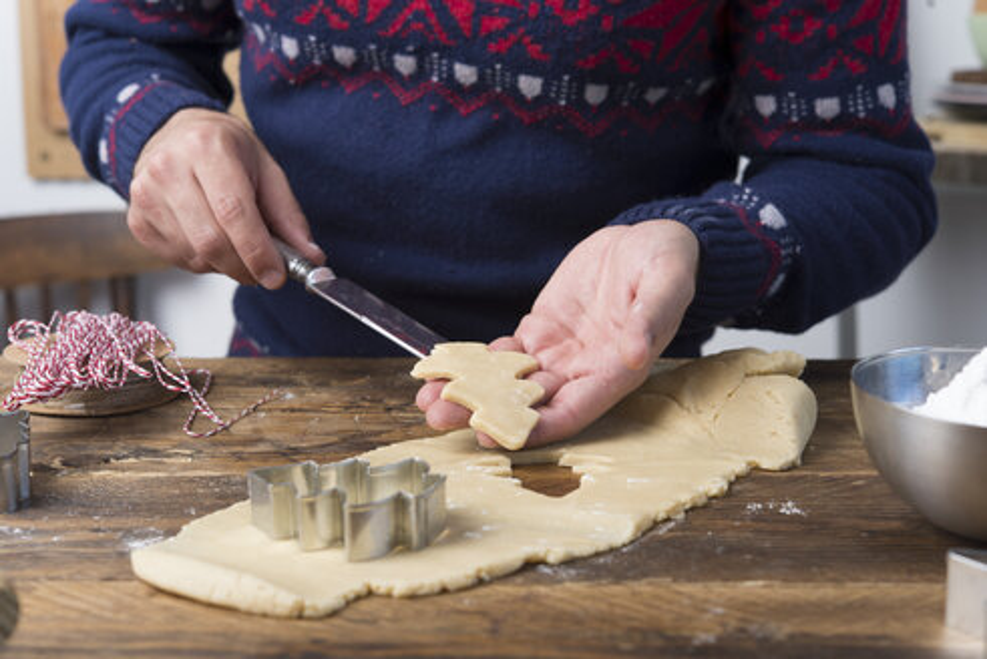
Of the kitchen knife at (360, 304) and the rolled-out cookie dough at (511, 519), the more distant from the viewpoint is the kitchen knife.
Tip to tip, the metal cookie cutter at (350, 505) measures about 106 millimeters.
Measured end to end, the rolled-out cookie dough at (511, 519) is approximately 400 millimeters.
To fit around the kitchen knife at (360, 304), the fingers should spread 20 millimeters.
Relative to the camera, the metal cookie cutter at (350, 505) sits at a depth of 929 millimeters.
